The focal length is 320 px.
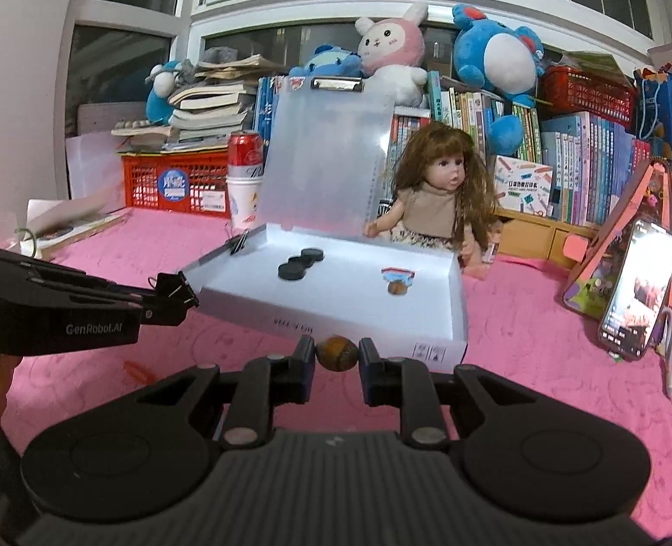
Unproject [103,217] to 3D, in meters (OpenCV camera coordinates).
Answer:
(-0.514, -0.121, 0.569)

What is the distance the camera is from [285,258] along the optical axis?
0.453 metres

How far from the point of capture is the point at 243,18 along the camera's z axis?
676 millimetres

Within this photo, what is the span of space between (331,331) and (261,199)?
37.6cm

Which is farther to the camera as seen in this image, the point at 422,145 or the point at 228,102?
the point at 228,102

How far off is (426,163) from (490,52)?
29.8 cm

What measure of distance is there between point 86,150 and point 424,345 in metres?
0.808

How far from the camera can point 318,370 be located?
10.06 inches

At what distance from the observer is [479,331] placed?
32.3 centimetres

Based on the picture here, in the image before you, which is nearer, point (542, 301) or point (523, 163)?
point (542, 301)

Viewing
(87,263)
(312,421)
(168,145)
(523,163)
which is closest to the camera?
(312,421)

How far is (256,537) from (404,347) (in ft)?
0.775

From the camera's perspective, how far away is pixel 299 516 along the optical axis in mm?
37

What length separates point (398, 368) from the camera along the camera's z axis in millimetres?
94

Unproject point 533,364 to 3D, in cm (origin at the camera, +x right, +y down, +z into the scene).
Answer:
(19.8, 9.3, 26.9)

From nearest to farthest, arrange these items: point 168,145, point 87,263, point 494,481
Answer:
point 494,481
point 87,263
point 168,145

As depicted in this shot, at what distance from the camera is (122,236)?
0.510m

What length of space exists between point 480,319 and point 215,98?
0.611 meters

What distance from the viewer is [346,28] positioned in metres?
0.654

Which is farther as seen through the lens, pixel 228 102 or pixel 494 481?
pixel 228 102

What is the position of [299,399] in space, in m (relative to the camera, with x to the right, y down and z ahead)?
(-0.011, 0.038, 0.091)

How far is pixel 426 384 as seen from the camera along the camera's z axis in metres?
0.079

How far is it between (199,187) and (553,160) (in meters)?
0.728
